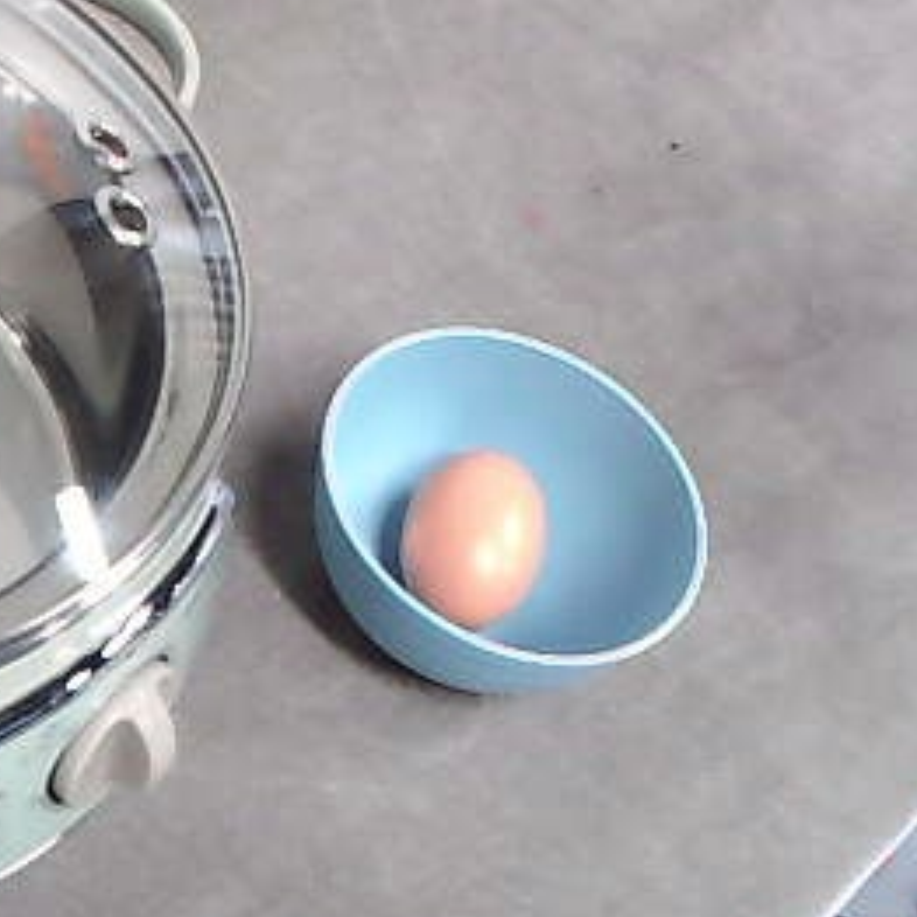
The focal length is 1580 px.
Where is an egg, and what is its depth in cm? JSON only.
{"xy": [477, 526], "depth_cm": 46.8}
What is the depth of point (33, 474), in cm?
42.5
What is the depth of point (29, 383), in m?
0.429
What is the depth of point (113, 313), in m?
0.383
